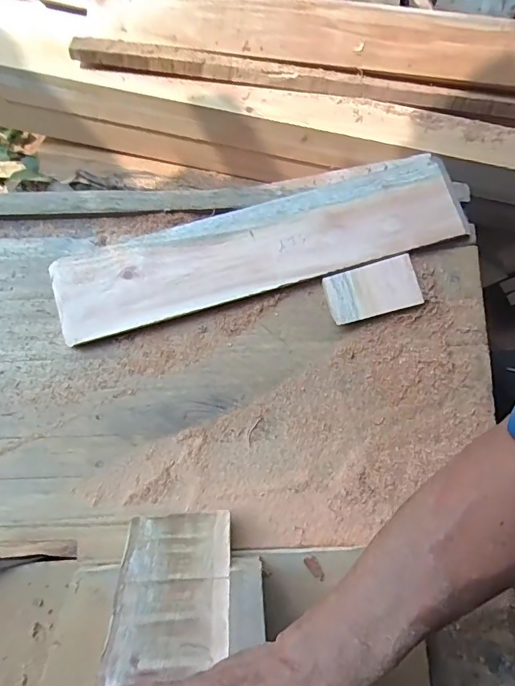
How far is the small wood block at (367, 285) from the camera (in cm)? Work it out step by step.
Opposite edges: (327, 303), (417, 279)
Physical size ≈ 10.4 cm
Size in the image = √((417 − 327)² + (303 − 279)²) = 93 px
Focal length ≈ 460 px
Depth = focal length × physical size / size in the image = 460 × 10.4 / 93 = 51.4 cm
